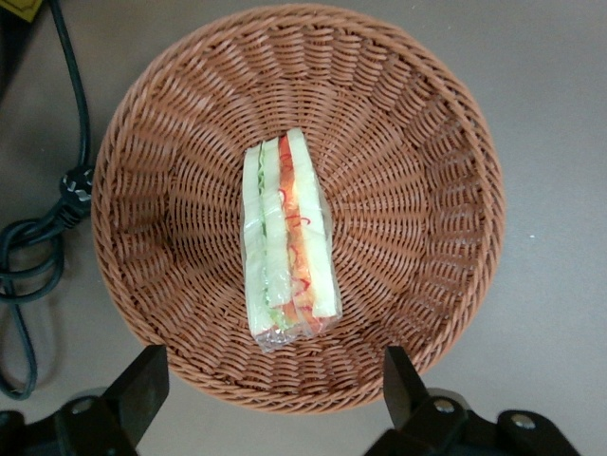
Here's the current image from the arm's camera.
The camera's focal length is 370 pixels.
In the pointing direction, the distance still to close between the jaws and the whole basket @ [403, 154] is 14 centimetres.
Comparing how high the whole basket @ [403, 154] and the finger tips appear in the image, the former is higher.
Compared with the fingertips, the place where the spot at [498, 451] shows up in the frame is lower.
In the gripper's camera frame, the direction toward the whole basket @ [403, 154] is up.
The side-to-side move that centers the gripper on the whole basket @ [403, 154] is 9 centimetres right.
